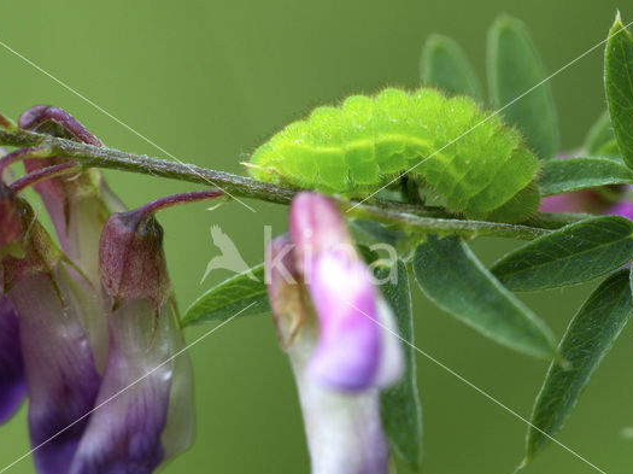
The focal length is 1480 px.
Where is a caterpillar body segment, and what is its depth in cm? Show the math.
Pixel: (405, 146)
Endpoints: (261, 146), (538, 165)
Size in pixels = √((538 − 261)² + (165 − 146)²) = 278 px
True size ≈ 1.3 cm
Distance = focal length × true size / size in pixels = 1480 × 1.3 / 278 = 6.9 cm
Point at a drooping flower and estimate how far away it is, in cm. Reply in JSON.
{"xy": [39, 317], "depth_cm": 7.1}
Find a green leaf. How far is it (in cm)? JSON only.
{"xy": [406, 388], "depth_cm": 6.3}
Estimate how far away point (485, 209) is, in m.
0.07
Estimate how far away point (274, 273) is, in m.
0.06
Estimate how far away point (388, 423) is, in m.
0.06
